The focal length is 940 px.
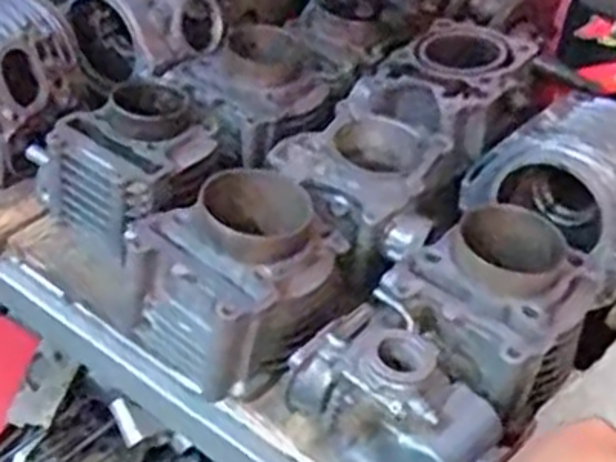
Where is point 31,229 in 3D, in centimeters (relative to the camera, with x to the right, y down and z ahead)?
(-20.0, -0.1, 66.3)

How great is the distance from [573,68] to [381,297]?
0.368 metres

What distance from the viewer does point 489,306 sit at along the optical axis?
0.578 metres

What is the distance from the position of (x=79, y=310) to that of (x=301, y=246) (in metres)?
0.172

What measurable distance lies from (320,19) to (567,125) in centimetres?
24.8

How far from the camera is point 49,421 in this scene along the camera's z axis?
3.520ft

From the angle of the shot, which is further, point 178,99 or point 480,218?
point 178,99

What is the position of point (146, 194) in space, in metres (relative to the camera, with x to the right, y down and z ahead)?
(-0.107, -0.024, 0.613)

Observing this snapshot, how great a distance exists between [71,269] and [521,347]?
0.306m

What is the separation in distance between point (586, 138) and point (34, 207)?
392mm

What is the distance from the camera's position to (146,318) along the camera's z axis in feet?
1.908

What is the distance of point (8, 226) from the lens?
669 millimetres

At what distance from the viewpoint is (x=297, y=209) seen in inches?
24.53

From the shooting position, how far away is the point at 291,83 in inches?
28.29

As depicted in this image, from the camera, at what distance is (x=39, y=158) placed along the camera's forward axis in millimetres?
637

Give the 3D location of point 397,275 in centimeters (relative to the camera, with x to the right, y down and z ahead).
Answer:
(5.3, 2.7, 57.2)

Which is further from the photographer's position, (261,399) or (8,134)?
(8,134)

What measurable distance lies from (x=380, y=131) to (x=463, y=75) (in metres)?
0.077

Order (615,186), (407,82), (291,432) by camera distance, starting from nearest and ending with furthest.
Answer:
(291,432)
(615,186)
(407,82)

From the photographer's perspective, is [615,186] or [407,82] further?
[407,82]

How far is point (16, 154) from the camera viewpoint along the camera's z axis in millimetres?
673

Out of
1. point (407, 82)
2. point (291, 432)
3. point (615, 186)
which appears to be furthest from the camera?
point (407, 82)

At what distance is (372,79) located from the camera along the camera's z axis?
0.739m
